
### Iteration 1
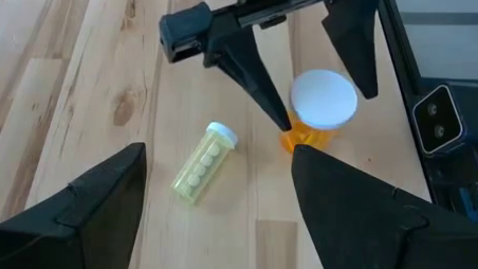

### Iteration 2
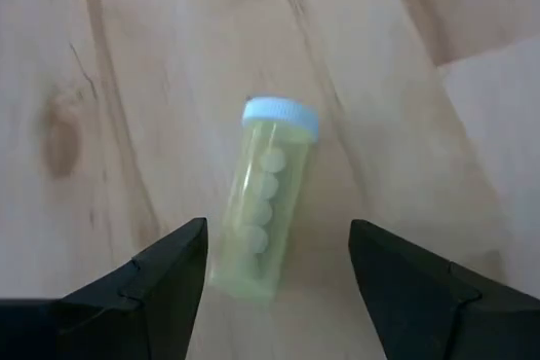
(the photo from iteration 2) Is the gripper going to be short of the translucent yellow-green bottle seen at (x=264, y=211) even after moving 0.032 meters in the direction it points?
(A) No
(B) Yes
A

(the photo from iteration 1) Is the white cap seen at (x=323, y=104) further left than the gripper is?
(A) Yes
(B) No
B

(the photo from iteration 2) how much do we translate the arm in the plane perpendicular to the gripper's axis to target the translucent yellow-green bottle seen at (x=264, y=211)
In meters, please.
0.007 meters to the left, 0.001 meters up

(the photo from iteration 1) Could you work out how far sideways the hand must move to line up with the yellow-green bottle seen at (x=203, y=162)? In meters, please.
0.003 meters to the left

